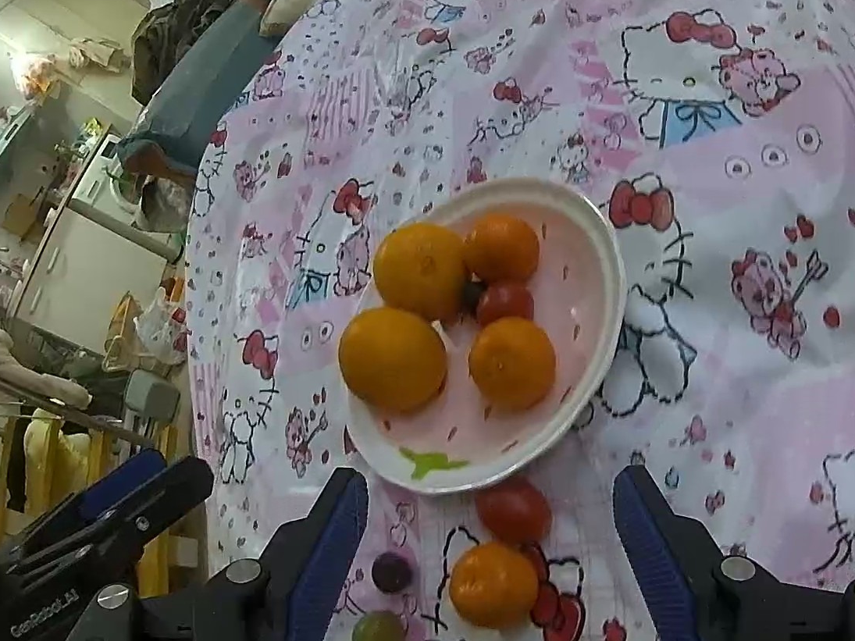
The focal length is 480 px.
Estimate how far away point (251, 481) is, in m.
0.339
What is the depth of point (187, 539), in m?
1.281
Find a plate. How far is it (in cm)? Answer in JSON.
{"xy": [454, 445], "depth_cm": 27.0}
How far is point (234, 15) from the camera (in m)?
0.611
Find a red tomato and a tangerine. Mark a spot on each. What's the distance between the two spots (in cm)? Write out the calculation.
Red tomato: pixel (515, 511), depth ≈ 21.6 cm
Tangerine: pixel (511, 360), depth ≈ 23.4 cm
Difference in the image plane ≈ 7.0 cm
Depth difference = 23.4 − 21.6 = 1.8 cm
Total distance = √(difference in the image plane² + depth difference²) = √(7.0² + 1.8²) = 7.2 cm
